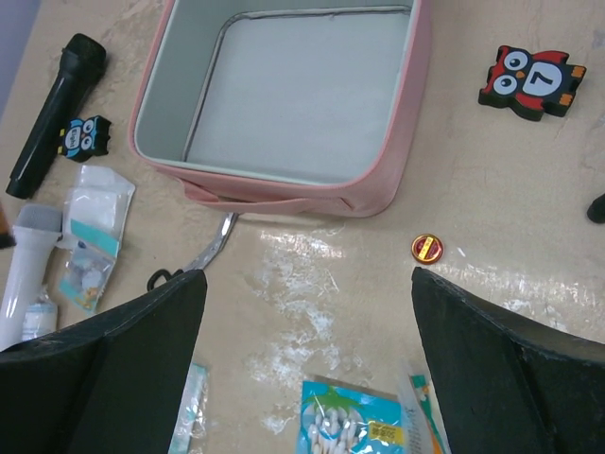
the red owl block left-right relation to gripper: Right.
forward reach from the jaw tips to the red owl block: 204 mm.
